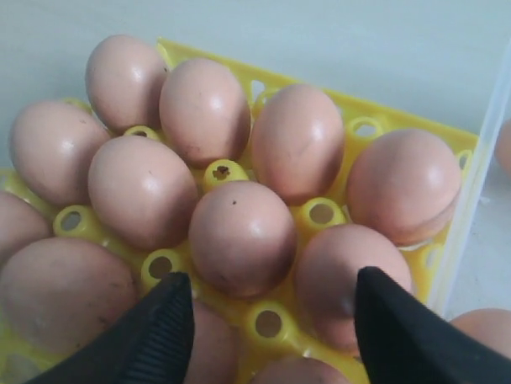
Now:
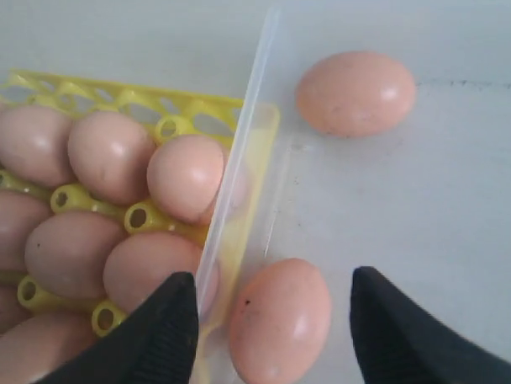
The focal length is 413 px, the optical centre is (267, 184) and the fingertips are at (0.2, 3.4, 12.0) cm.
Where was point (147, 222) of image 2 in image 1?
[334, 221]
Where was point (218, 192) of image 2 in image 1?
[455, 201]
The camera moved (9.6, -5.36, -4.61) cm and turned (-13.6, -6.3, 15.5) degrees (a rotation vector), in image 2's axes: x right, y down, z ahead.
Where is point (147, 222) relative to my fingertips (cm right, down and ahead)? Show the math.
In image 1: (334, 221)
Lens distortion: small
With the camera's turn undone = (334, 221) rotated by (13.6, 6.3, -15.5) degrees = (377, 97)
Shift in x = 377 - 147 = 230 px
Pixels from centre = 377 - 267 = 110 px
Depth = (focal length * move right - pixels from centre * move ahead) / shift = (413 * 9.6 - 110 * (-4.61)) / 230 = (3964.8 - (-507.1)) / 230 = 4471.9 / 230 = 19.4 cm
Right of the camera = (x - centre x) * depth / focal length = (147 - 267) * 19.4 / 413 = -5.6 cm
Down from the camera = (y - centre y) * depth / focal length = (222 - 184) * 19.4 / 413 = 1.8 cm
Offset = (right, down, depth) - fingertips = (-5.6, 1.8, 19.4) - (0.2, 3.4, 12.0) = (-5.8, -1.6, 7.4) cm
Between the fingers? no
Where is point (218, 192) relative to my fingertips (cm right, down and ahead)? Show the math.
In image 1: (455, 201)
Lens distortion: small
With the camera's turn undone = (455, 201) rotated by (13.6, 6.3, -15.5) degrees = (504, 38)
Shift in x = 504 - 218 = 286 px
Pixels from centre = 504 - 267 = 237 px
Depth = (focal length * move right - pixels from centre * move ahead) / shift = (413 * 9.6 - 237 * (-4.61)) / 286 = (3964.8 - (-1092.57)) / 286 = 5057.37 / 286 = 17.7 cm
Right of the camera = (x - centre x) * depth / focal length = (218 - 267) * 17.7 / 413 = -2.1 cm
Down from the camera = (y - centre y) * depth / focal length = (192 - 184) * 17.7 / 413 = 0.3 cm
Offset = (right, down, depth) - fingertips = (-2.1, 0.3, 17.7) - (0.2, 3.4, 12.0) = (-2.3, -3.1, 5.7) cm
Between the fingers? no
